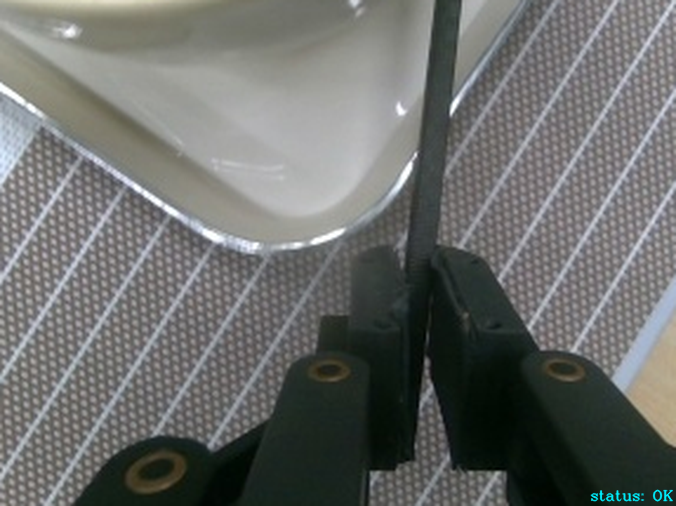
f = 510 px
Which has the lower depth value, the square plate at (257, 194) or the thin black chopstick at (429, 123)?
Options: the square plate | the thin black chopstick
the thin black chopstick

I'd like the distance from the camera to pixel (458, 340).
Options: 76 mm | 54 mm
76 mm

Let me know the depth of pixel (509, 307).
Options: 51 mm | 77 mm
77 mm

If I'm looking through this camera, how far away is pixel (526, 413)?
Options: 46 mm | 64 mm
64 mm

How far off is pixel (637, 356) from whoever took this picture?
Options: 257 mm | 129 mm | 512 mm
129 mm

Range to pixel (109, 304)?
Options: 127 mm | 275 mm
127 mm

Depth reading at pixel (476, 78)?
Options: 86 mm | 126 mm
126 mm

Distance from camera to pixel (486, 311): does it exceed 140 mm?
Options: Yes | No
No

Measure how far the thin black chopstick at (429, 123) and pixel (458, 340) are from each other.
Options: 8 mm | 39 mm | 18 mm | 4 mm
39 mm

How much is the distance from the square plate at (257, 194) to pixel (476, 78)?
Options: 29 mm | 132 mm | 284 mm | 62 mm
62 mm

